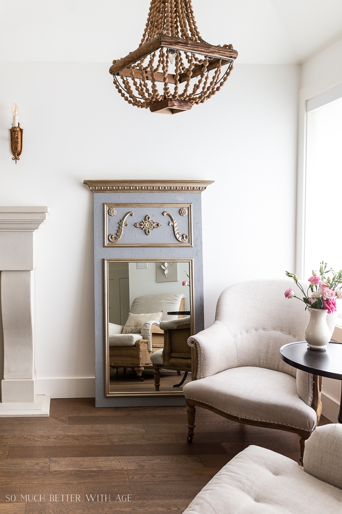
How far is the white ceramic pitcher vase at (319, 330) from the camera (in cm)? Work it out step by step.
Opposite edges: (320, 309), (316, 349)
Real span ≈ 22.6 cm
Span in the image = √((320 - 316)² + (349 - 309)²) = 40 px
Focal length ≈ 430 px
Distance = focal length · real span / span in the image = 430 · 22.6 / 40 = 242.9 cm
